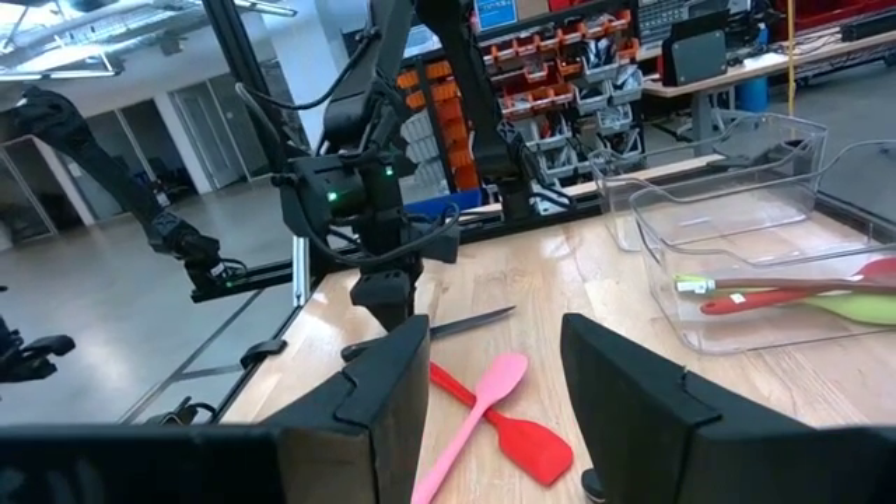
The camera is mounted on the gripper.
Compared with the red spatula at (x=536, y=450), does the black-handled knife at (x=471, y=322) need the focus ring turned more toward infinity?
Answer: yes
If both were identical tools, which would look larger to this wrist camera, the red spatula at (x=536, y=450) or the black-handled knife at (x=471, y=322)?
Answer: the red spatula
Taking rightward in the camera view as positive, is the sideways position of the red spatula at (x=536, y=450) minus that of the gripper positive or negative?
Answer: positive
